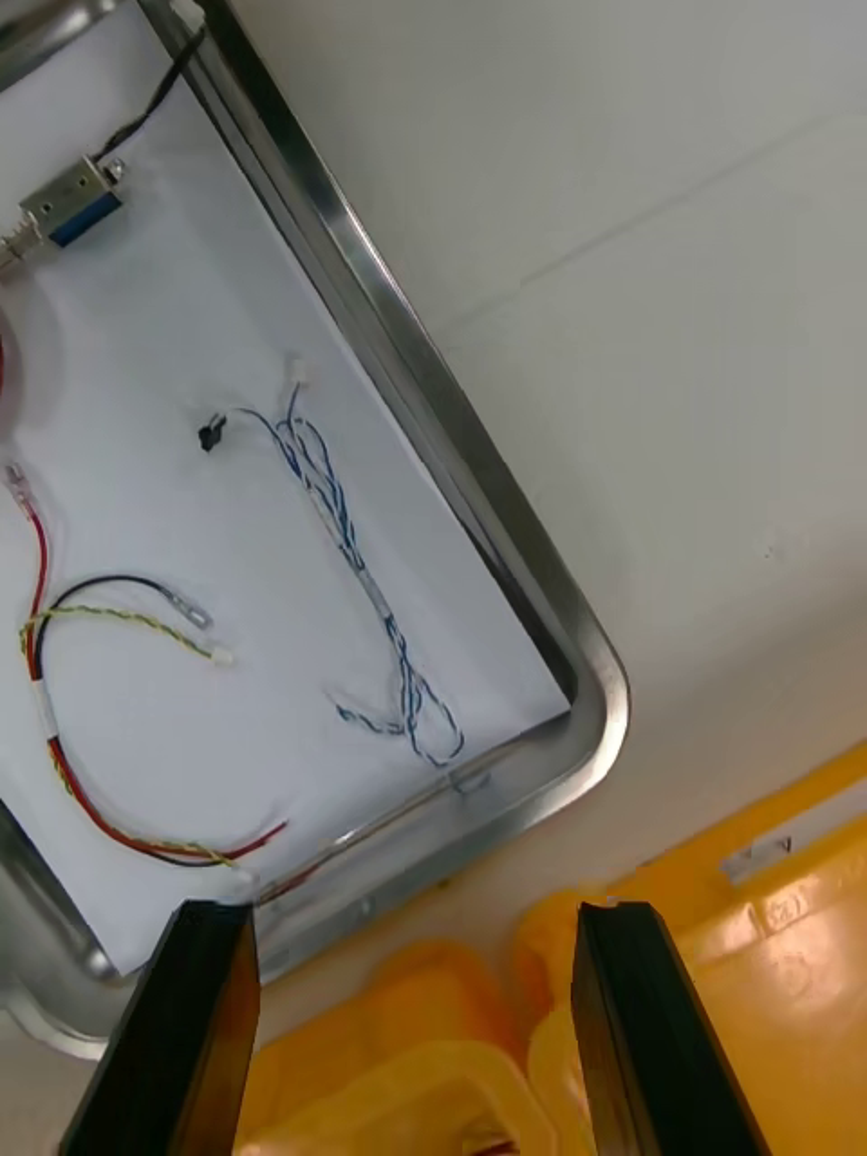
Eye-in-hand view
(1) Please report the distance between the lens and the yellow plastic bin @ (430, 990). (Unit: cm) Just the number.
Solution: 27.2
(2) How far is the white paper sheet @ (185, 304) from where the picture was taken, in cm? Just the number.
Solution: 25.7
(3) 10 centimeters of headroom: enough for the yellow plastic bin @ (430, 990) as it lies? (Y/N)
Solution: Y.
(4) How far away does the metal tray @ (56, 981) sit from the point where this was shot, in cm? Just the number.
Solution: 26.6
